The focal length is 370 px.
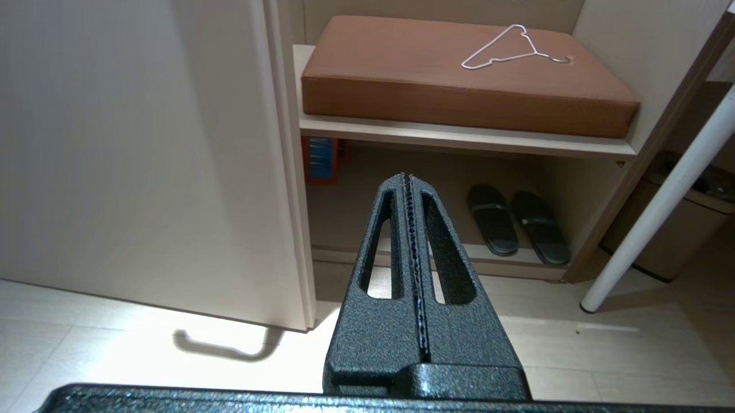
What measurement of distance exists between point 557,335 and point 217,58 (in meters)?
0.929

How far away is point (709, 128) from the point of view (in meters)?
0.604

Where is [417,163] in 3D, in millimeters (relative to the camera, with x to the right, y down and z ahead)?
(170, -150, 1257)

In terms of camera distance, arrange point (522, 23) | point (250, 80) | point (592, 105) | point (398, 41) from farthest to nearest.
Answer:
1. point (522, 23)
2. point (398, 41)
3. point (592, 105)
4. point (250, 80)

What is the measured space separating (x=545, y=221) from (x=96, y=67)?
3.436ft

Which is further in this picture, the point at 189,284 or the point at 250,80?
the point at 189,284

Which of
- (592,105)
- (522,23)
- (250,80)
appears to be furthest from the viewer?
(522,23)

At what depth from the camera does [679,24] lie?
2.116ft

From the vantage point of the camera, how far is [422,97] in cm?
75.5

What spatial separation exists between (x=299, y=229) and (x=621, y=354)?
31.89 inches

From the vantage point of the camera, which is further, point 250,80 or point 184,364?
point 184,364

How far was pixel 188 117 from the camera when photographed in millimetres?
535

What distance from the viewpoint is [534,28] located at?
1056 millimetres

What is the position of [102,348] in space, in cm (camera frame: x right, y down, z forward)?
(-59.4, 31.6, 82.9)

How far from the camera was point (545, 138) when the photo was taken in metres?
0.772

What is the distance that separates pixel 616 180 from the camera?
794 millimetres

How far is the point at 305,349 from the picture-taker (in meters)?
0.850

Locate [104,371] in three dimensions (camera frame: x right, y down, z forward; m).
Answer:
(-0.563, 0.351, 0.791)

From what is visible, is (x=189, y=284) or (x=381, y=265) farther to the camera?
(x=381, y=265)

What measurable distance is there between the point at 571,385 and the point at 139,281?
0.997 m

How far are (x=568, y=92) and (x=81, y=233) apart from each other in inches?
40.65

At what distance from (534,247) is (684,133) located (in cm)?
40.9

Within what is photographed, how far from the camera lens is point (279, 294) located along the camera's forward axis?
0.791 metres
